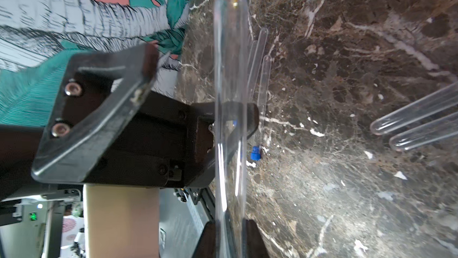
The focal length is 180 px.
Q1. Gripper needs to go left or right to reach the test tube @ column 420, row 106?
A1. Hmm, right.

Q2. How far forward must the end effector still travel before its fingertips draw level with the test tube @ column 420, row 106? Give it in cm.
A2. Approx. 8.3 cm.

